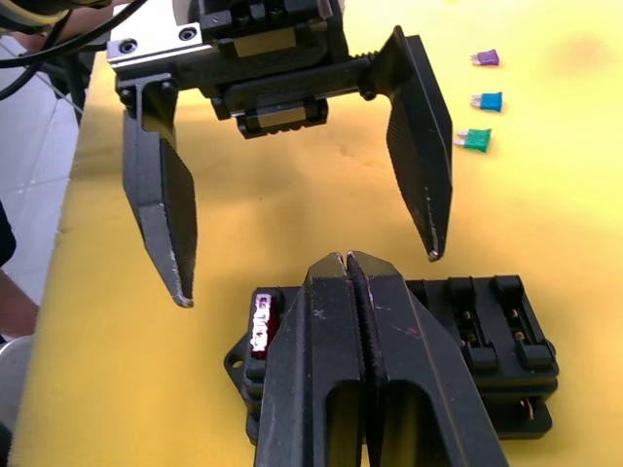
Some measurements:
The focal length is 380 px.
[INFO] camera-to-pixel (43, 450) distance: 0.130 meters.
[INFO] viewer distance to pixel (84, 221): 0.206 meters.
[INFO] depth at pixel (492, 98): 0.238 meters.
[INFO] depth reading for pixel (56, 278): 0.181 meters.
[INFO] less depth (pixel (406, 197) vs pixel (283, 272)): Pixel (406, 197).
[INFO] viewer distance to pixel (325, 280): 0.077 meters.
